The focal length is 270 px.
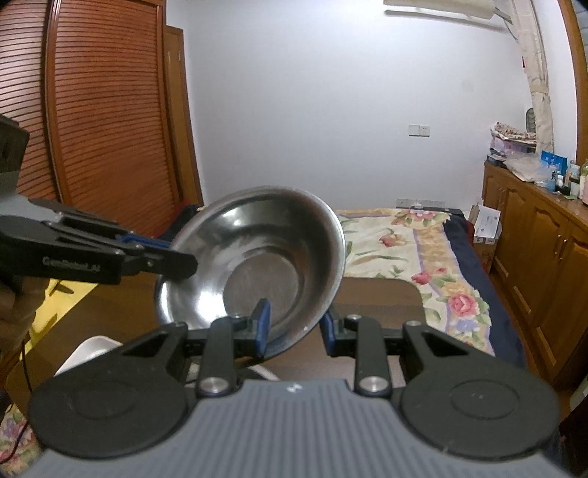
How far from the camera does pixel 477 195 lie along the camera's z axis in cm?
180.3

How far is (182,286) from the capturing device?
17.4 cm

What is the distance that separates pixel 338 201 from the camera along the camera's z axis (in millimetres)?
2145

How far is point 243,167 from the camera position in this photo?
2.222m

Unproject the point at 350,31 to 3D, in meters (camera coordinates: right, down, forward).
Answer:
(0.401, -1.540, 1.525)

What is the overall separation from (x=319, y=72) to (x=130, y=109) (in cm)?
136.4

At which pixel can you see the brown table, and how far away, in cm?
[379, 294], 40.4 cm

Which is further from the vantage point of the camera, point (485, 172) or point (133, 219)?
point (485, 172)

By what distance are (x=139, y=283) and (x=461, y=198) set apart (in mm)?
2172

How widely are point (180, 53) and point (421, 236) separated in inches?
91.11

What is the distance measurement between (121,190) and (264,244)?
1137 mm

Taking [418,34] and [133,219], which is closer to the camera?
[133,219]

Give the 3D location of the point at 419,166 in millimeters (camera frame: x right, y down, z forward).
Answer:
(933, -574, 1854)

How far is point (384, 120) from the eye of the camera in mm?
1779

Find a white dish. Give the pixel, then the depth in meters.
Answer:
(92, 349), 0.299 meters

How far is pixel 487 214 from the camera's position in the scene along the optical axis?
5.129ft

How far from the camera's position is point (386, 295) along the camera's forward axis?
0.400 m

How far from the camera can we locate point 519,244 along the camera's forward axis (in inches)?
47.24

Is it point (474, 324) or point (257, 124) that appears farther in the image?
point (257, 124)
